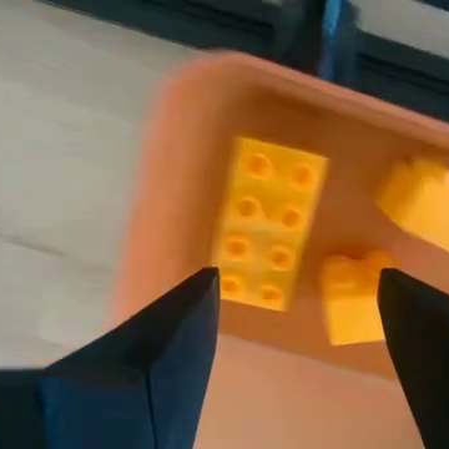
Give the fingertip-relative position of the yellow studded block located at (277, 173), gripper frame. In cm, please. left 0.6; up 2.3; forward 4.1
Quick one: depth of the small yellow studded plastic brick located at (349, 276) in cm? 15.9
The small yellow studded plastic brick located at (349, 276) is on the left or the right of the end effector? right
